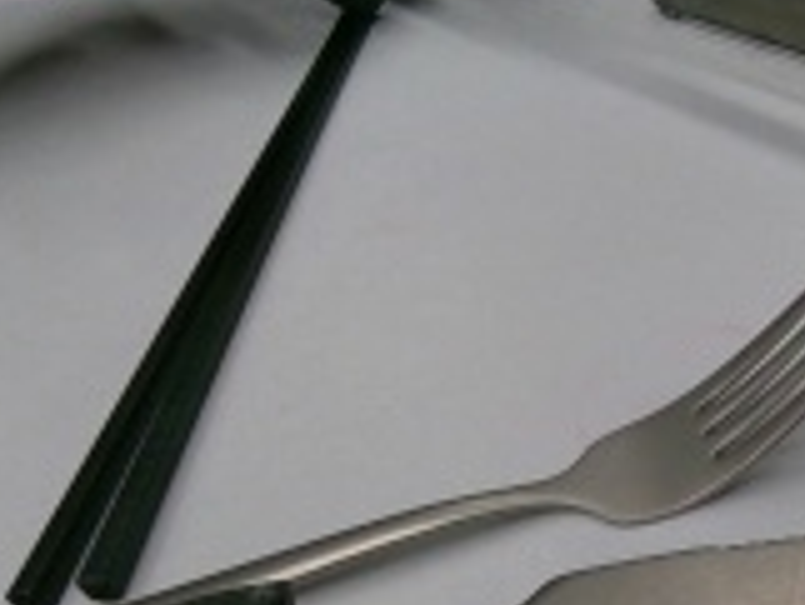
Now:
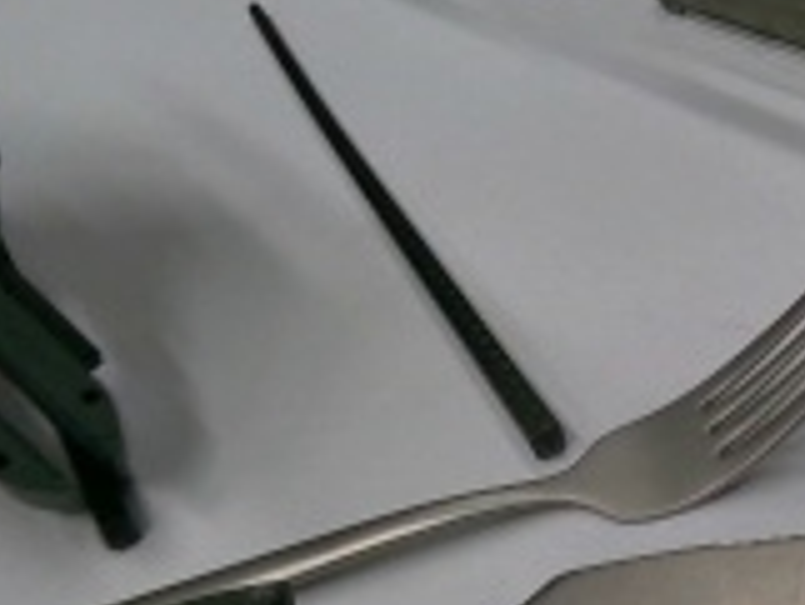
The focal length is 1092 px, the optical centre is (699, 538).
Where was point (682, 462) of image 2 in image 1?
[678, 465]
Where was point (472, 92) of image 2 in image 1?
[470, 98]
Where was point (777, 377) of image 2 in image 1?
[773, 380]
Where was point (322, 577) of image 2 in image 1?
[319, 580]
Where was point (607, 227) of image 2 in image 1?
[604, 231]
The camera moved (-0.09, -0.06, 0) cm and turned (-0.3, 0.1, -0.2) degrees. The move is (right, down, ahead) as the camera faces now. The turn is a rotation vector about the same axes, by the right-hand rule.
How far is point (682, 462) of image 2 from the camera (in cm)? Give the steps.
Same point in image 1: (678, 465)
Lens distortion: small
Corrected for the turn = (678, 465) rotated by (0.3, -0.1, 0.2) degrees = (676, 459)
Shift in x = 676 - 682 = -6 px, too small to triangulate
Estimated depth: about 18.6 cm
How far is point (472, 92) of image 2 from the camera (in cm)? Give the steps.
Same point in image 1: (470, 98)
Lens distortion: small
Corrected for the turn = (470, 98) rotated by (0.3, -0.1, 0.2) degrees = (469, 90)
Shift in x = 469 - 472 = -3 px, too small to triangulate
Estimated depth: about 28.4 cm
